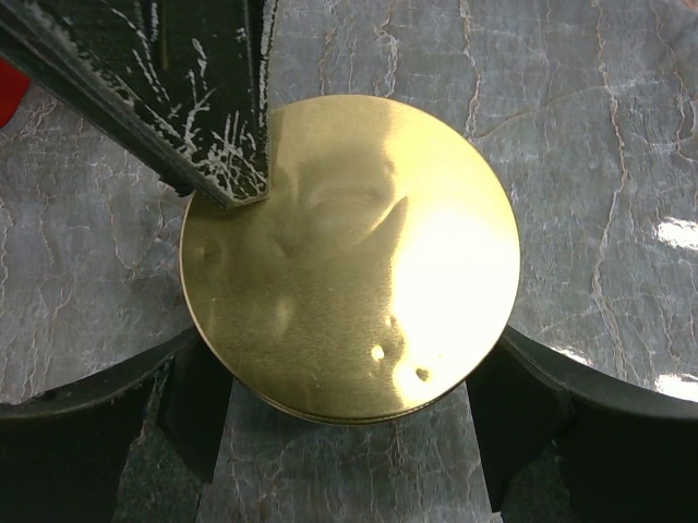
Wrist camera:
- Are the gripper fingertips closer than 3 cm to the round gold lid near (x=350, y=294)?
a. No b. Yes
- a.
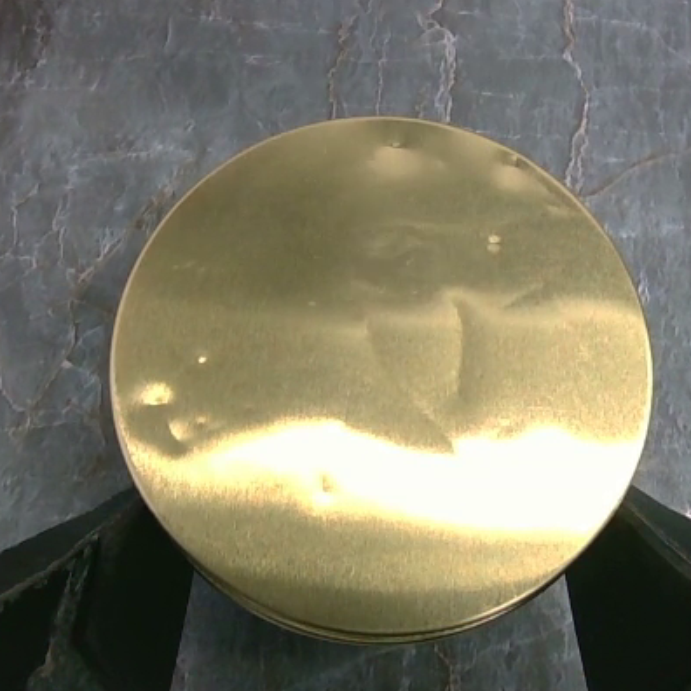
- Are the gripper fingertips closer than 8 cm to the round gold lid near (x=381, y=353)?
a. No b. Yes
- b.
